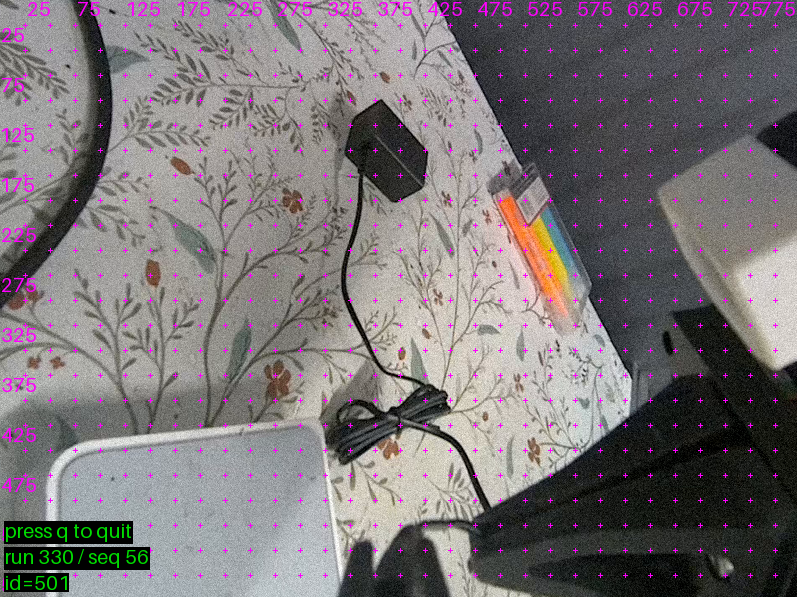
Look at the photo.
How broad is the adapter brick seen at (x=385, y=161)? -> Probably around 0.041 metres.
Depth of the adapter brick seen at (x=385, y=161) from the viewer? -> The depth is 0.342 metres.
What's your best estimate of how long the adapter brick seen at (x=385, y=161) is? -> I'd put the adapter brick seen at (x=385, y=161) at 0.058 metres.
